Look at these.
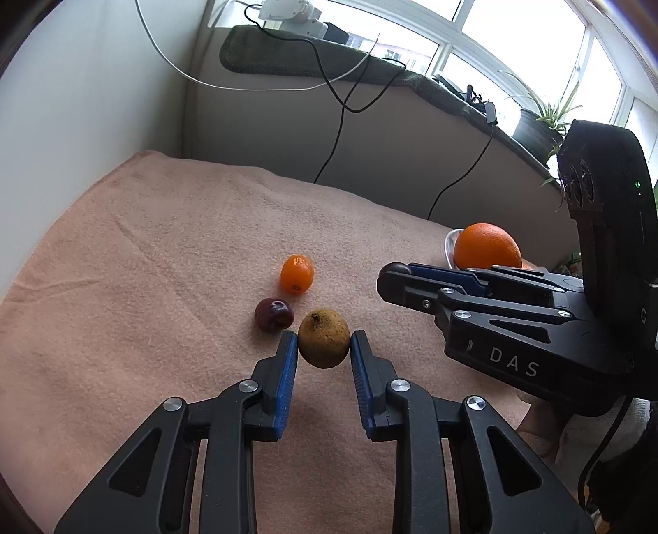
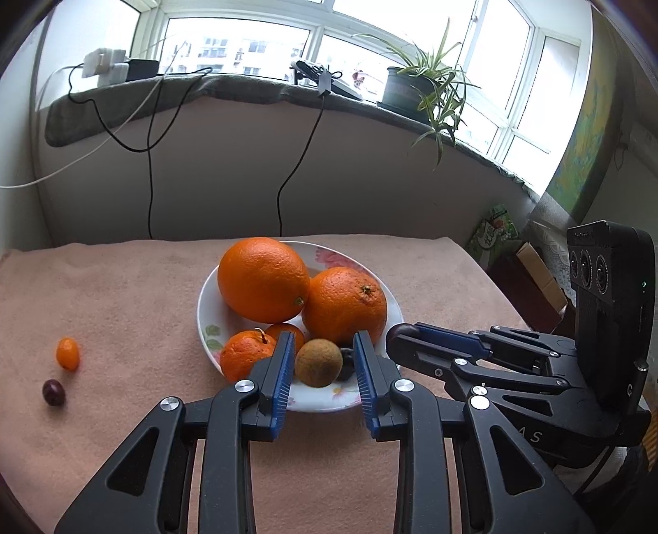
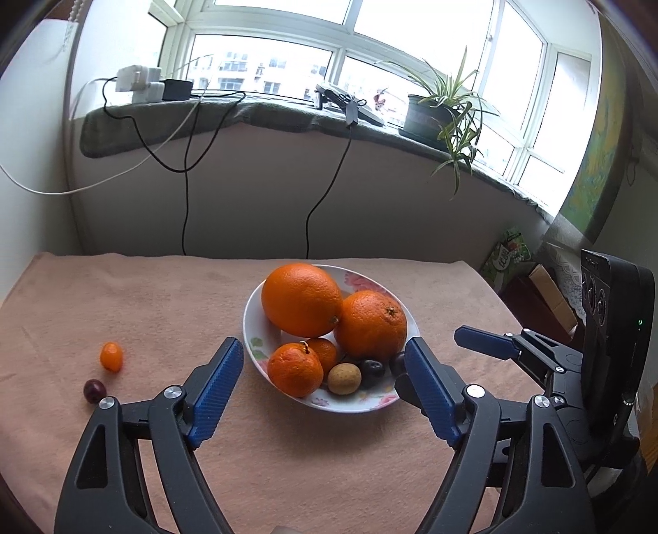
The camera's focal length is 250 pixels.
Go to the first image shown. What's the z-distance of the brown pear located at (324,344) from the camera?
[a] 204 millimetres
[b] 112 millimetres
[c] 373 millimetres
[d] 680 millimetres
b
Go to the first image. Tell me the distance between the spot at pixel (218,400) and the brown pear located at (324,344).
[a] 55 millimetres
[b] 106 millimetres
a
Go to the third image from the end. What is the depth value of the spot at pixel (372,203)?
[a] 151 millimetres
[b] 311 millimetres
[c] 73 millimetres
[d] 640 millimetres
b
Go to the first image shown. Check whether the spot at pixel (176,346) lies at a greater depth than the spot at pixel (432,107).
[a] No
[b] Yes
a
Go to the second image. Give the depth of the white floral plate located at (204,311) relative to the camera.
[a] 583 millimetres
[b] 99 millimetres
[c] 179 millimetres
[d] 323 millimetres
c
